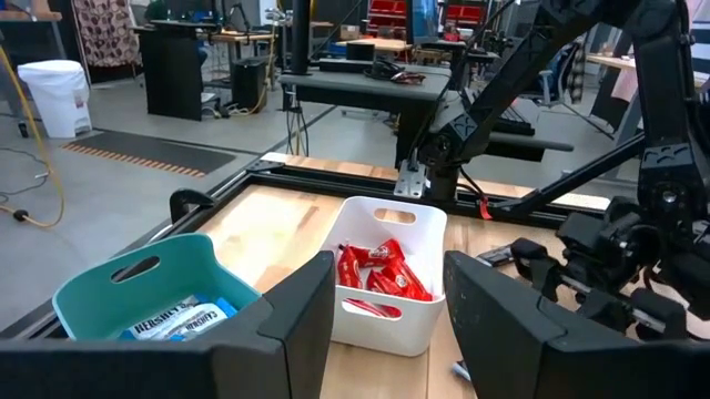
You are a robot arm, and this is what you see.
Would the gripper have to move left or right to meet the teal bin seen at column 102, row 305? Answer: Easy: left.
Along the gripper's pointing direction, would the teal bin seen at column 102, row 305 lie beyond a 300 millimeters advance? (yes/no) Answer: no
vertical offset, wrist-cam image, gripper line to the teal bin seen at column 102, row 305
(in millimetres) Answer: 154 millimeters down.
